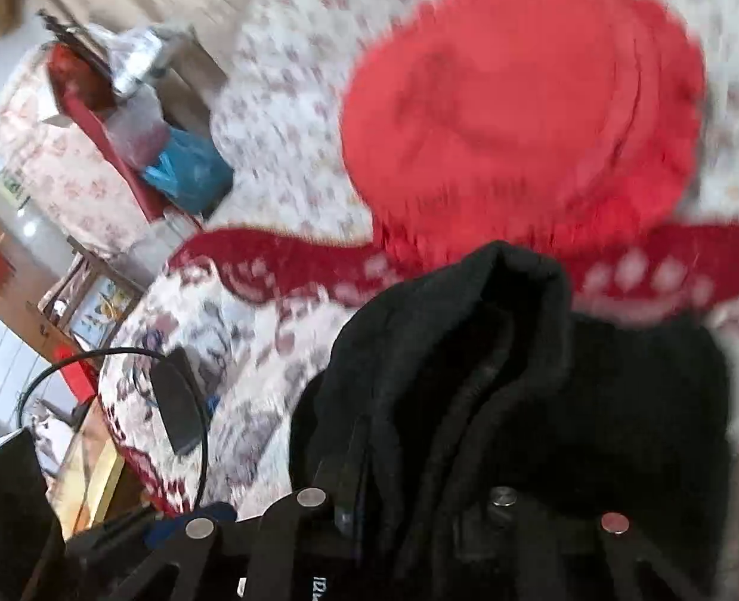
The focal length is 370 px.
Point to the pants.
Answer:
(544,417)

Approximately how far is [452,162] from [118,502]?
84.2 centimetres

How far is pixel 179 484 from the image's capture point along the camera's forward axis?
1.299 ft

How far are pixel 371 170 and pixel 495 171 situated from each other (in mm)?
150

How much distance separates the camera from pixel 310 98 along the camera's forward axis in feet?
1.97

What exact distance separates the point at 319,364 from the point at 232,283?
28.9 cm

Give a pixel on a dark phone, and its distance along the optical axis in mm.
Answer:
(177, 405), 449 mm

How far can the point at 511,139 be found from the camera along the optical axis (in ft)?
0.86

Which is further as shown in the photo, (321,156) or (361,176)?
(321,156)

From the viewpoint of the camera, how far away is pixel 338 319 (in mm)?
368

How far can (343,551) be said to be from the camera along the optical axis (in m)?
0.06

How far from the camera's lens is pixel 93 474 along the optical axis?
0.60 meters

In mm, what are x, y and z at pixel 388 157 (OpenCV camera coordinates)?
(18, -146, 356)

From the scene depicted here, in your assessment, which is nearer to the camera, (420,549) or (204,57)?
(420,549)

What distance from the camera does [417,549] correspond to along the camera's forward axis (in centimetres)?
8.3

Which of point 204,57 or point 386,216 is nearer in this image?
point 386,216

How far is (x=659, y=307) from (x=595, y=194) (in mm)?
115

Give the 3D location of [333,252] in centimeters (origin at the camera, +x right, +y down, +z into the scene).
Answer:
(-5.3, -7.0, 53.3)

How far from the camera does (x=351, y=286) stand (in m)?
0.40
